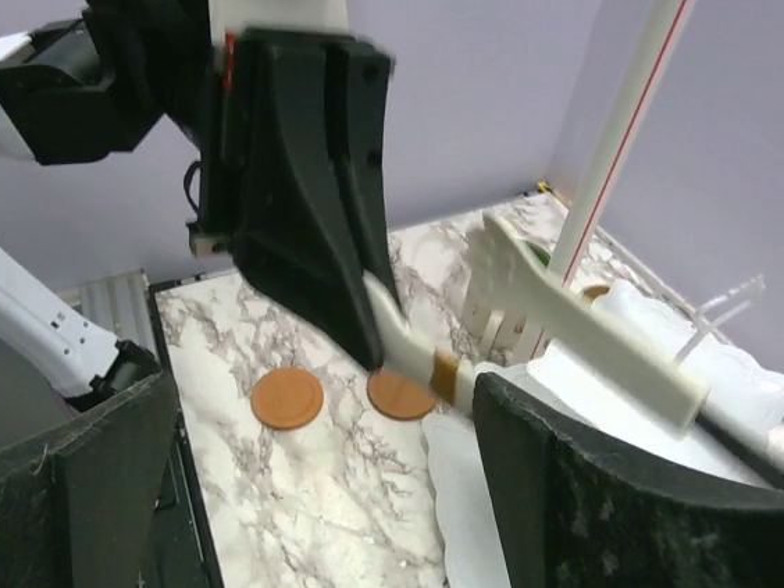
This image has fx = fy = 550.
fingertip-to-white pipe at pixel (609, 149) lateral offset = Right by 7.9 inches
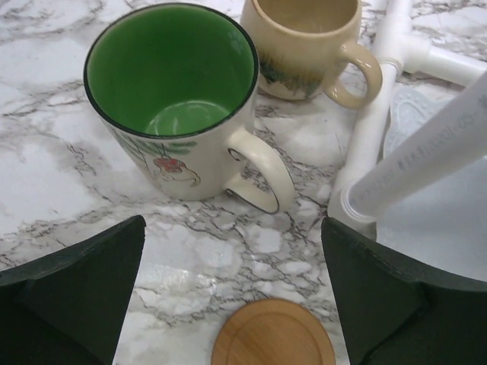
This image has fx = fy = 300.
fingertip-to-green-lined mug at pixel (171, 71) lateral offset = Left by 2.1 inches
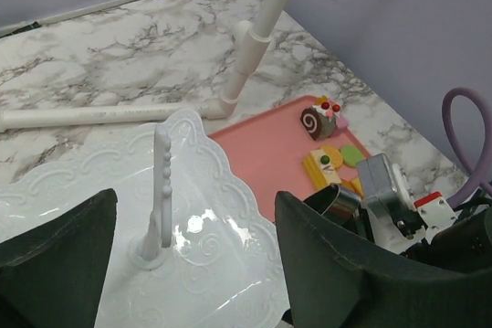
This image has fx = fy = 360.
fingertip-to-small toy pastry at pixel (320, 171) lateral offset = Right by 7.1 inches
